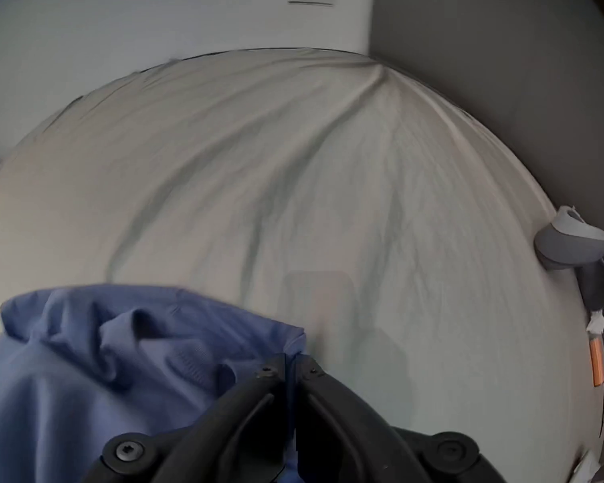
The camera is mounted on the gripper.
- So how far away from us is the point at column 265, row 338 in this picture? [cm]
= 12.0
- closest to cam between the point at column 201, row 343 and the point at column 148, row 172?
= point at column 201, row 343
- From this vantage point, how far off is the point at column 365, row 206? [cm]
= 18.6
- Please estimate how far the point at column 254, row 254 lies from the point at column 201, row 343. [cm]
= 6.8
- Need depth of the point at column 267, row 334 from the camera. [cm]
= 12.0
- How much distance separates the camera from the point at column 254, row 254? [cm]
= 15.3
- How far into the scene is the point at column 176, row 221, counting from the camera? [cm]
= 16.5
